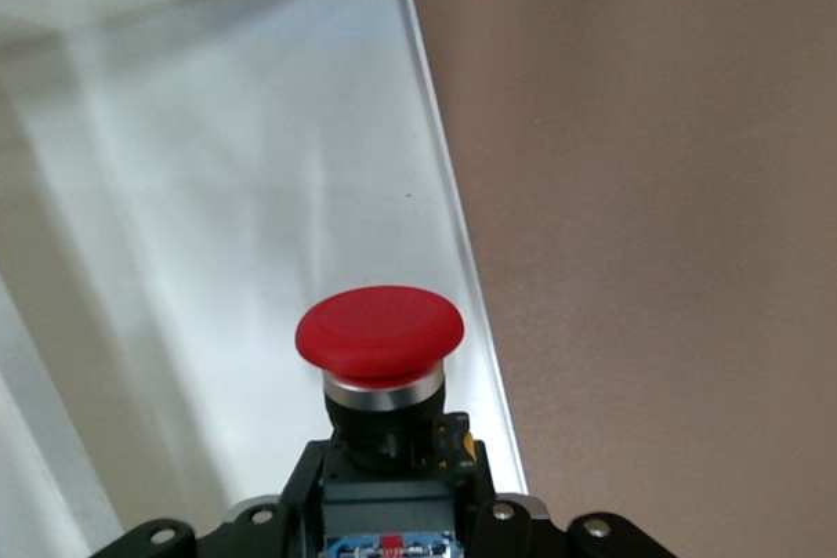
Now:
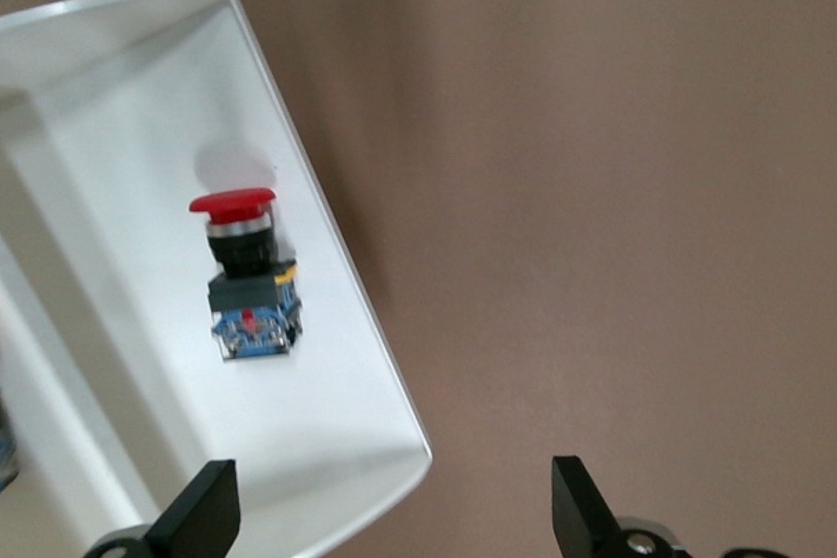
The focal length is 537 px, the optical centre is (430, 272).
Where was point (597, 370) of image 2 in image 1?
[698, 448]
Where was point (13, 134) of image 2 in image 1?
[33, 93]
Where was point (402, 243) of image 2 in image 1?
[495, 272]
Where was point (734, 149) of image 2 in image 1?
out of view
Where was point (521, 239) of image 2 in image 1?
[640, 287]
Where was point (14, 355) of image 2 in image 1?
[8, 462]
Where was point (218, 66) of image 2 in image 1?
[353, 35]
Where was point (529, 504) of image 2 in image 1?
out of view
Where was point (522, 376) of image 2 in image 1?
[609, 443]
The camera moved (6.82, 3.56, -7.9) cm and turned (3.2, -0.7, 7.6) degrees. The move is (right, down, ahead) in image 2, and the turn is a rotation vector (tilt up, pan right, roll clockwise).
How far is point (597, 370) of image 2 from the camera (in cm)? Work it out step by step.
Same point in image 1: (698, 448)
Lens distortion: small
Without the rotation = (698, 448) rotated by (-3.2, 0.7, -7.6) degrees = (735, 444)
Shift in x = 735 − 597 = 138 px
Pixels from centre = 735 − 430 = 305 px
Depth = (focal length × move right − pixels from centre × move ahead) / shift = (537 × 6.82 − 305 × (-7.9)) / 138 = (3662.34 − (-2409.5)) / 138 = 6071.84 / 138 = 44.0 cm
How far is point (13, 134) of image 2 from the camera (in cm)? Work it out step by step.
Same point in image 1: (33, 93)
Lens distortion: small
Without the rotation = (33, 93) rotated by (-3.2, 0.7, -7.6) degrees = (31, 179)
Shift in y = 179 − 134 = 45 px
Pixels from centre = 179 − 272 = -93 px
Depth = (focal length × move down − pixels from centre × move ahead) / shift = (537 × 3.56 − (-93) × (-7.9)) / 45 = (1911.72 − 734.7) / 45 = 1177.02 / 45 = 26.2 cm
